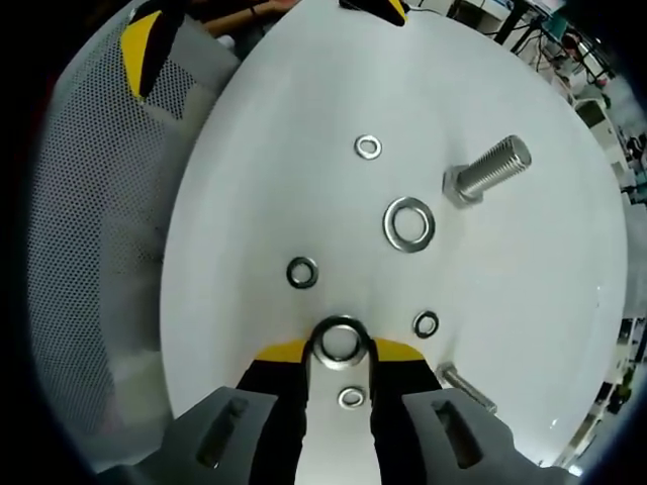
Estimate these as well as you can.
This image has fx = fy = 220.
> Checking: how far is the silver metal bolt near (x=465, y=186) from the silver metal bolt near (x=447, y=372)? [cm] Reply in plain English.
Just about 12.7 centimeters.
